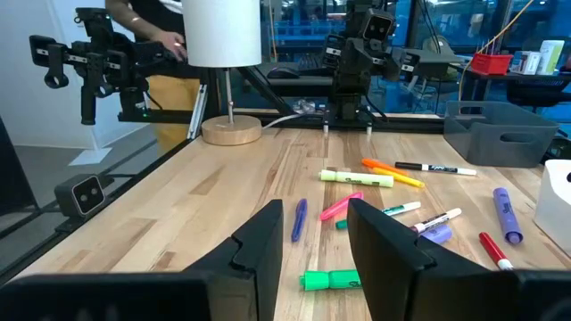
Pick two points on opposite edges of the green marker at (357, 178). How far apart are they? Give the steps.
True size ~ 12.0 cm
Opposite edges: (318, 174), (392, 182)
Apparent size = sqrt((392 - 318)**2 + (182 - 174)**2) = 74 px
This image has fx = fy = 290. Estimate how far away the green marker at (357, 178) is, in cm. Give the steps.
Depth = focal length * true size / apparent size = 290 * 12.0 / 74 = 47.0 cm
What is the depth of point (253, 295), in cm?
6.1
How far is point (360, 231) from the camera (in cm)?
8.8
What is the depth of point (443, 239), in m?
0.341
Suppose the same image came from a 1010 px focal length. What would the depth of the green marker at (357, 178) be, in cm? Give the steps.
Depth = focal length * true size / apparent size = 1010 * 12.0 / 74 = 163.8 cm
